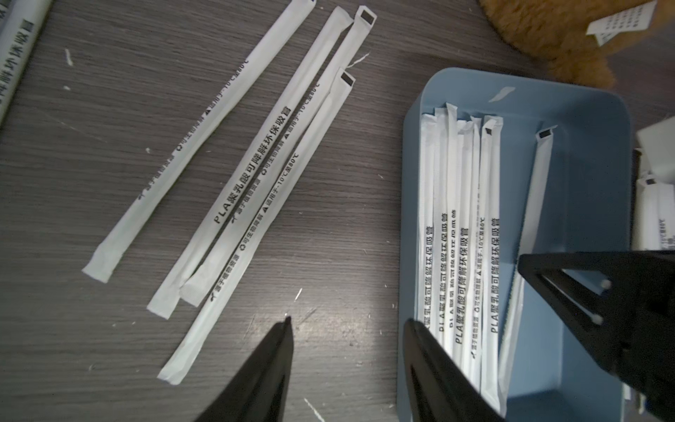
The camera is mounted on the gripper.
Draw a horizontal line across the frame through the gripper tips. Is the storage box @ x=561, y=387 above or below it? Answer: The storage box @ x=561, y=387 appears below the gripper tips in the frame.
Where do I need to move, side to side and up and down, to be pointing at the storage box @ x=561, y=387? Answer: Shift it 20.0 centimetres right and 15.0 centimetres down.
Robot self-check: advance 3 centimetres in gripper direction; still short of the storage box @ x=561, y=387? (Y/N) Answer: Y
